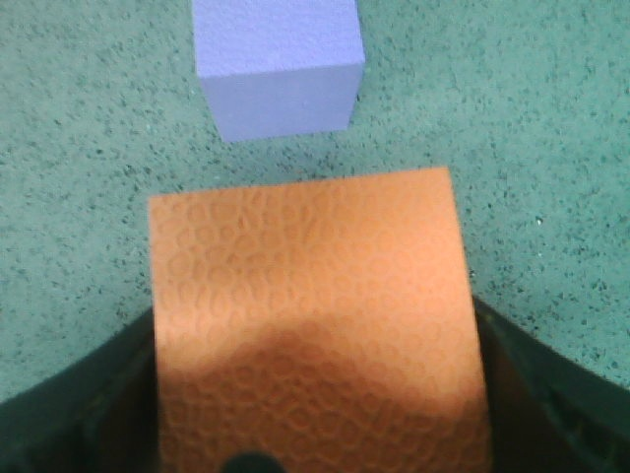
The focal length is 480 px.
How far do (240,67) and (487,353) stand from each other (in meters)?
0.126

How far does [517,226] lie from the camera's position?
22.2cm

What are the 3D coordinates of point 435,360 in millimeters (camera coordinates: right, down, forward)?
(22, 27, 90)

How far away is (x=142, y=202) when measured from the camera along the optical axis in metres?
0.219

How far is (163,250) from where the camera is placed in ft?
0.300

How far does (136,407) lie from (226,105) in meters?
0.135

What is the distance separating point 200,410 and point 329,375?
0.077 feet

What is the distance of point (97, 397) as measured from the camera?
72 millimetres

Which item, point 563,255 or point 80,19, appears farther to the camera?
point 80,19

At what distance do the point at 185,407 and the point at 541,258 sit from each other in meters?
0.182

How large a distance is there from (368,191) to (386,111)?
14.8 centimetres

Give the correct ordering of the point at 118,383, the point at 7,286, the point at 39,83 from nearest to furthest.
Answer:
1. the point at 118,383
2. the point at 7,286
3. the point at 39,83

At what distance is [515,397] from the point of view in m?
0.081

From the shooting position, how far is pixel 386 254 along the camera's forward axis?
9.4 centimetres

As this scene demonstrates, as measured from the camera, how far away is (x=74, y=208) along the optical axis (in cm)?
21.7

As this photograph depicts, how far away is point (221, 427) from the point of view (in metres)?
0.086

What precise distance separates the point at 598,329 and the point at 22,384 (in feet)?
0.799

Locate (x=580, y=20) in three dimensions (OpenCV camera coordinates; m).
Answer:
(0.137, -0.100, 0.251)

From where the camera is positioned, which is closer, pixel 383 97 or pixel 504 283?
pixel 504 283

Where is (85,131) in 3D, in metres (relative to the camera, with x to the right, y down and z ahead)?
(-0.108, -0.039, 0.227)

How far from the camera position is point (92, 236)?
214 millimetres

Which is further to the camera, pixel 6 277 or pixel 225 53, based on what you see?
pixel 6 277

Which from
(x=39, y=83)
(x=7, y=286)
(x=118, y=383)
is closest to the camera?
(x=118, y=383)
